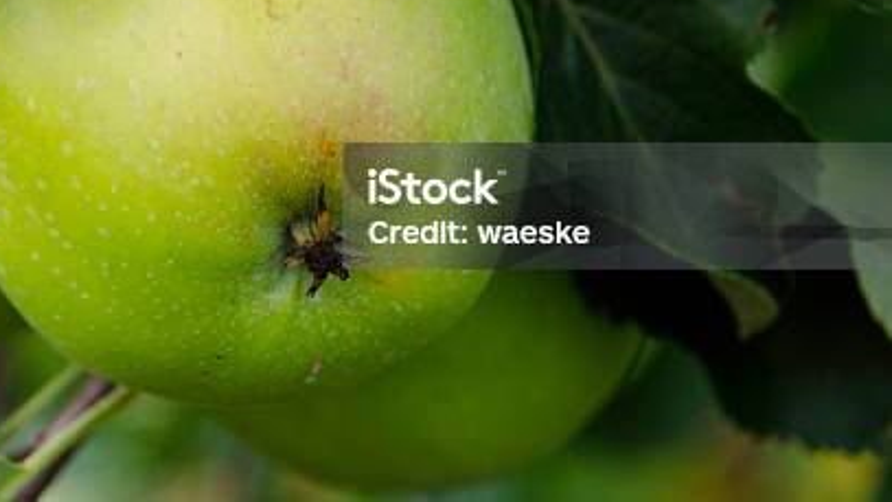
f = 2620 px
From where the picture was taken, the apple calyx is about 31.4 cm away.
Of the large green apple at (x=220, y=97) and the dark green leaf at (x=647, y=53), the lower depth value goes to the large green apple.
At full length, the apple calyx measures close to 1.3 cm.
